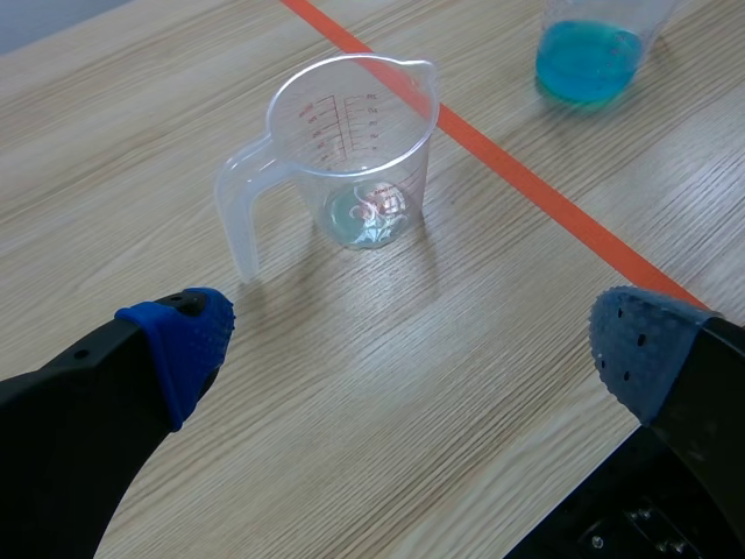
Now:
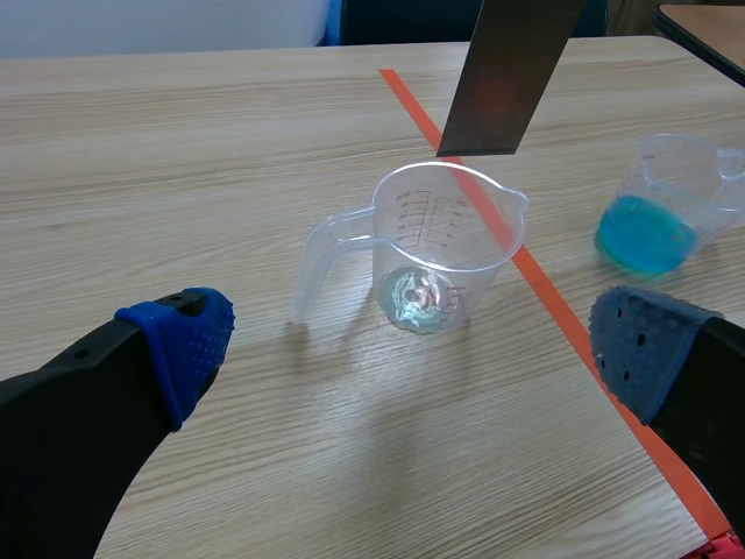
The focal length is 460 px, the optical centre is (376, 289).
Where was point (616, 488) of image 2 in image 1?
hidden
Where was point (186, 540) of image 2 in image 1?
[207, 522]
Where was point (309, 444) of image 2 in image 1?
[296, 395]
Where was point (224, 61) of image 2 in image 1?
[88, 32]
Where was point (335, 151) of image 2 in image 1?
[237, 89]
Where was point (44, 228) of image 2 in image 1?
out of view
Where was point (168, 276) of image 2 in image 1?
[106, 281]
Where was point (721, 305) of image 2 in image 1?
[686, 108]
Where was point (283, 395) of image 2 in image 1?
[257, 357]
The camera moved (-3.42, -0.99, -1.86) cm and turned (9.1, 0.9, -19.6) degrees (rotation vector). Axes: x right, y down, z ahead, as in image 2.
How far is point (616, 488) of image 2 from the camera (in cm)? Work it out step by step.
In image 1: hidden, so can't triangulate
Depth by eye ≈ 27.2 cm
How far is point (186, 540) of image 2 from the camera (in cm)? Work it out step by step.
In image 1: (207, 522)
Lens distortion: small
Without the rotation = (207, 522) rotated by (-9.1, -0.9, 19.6) degrees = (95, 541)
Parallax in x = 95 - 186 = -91 px
Pixels from centre = 95 - 376 = -281 px
Depth = (focal length · move right - pixels from centre · move ahead) / parallax = (460 · (-3.42) - (-281) · (-1.86)) / (-91) = (-1573.2 - 522.66) / (-91) = -2095.86 / (-91) = 23.0 cm
